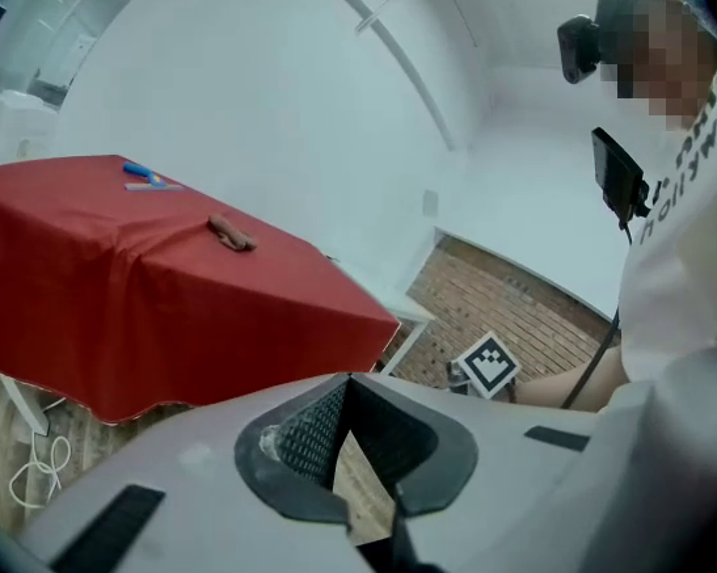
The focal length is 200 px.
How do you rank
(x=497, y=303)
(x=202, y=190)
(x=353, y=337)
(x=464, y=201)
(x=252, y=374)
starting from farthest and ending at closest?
(x=464, y=201) → (x=497, y=303) → (x=202, y=190) → (x=353, y=337) → (x=252, y=374)

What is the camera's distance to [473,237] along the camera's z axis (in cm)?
150.5

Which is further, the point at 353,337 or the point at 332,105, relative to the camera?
the point at 332,105

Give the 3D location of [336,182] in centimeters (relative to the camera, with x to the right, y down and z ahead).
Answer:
(-13.1, -63.7, 112.2)

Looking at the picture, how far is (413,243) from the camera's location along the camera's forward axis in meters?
1.824

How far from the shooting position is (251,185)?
0.856m

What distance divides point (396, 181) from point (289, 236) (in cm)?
92.5

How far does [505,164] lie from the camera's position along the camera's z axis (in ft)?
4.570

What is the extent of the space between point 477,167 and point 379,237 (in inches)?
48.05

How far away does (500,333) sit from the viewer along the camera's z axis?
4.334 feet

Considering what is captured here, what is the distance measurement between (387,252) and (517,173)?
4.455ft

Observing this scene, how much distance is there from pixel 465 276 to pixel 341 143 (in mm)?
1394

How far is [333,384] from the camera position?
9.7 centimetres

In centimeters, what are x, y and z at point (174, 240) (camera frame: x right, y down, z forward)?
(-32.6, -8.0, 26.6)

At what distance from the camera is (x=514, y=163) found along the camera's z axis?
52.67 inches

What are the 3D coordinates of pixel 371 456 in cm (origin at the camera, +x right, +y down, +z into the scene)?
(0.8, 9.2, 8.9)

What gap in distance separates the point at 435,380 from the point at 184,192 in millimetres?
1997

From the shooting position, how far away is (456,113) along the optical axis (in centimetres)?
130.1

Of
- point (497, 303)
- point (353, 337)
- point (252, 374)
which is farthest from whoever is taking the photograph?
point (497, 303)

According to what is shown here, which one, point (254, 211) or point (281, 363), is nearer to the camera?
point (281, 363)

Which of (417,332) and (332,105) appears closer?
(332,105)

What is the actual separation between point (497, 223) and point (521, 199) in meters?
0.292

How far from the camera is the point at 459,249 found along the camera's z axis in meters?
1.684
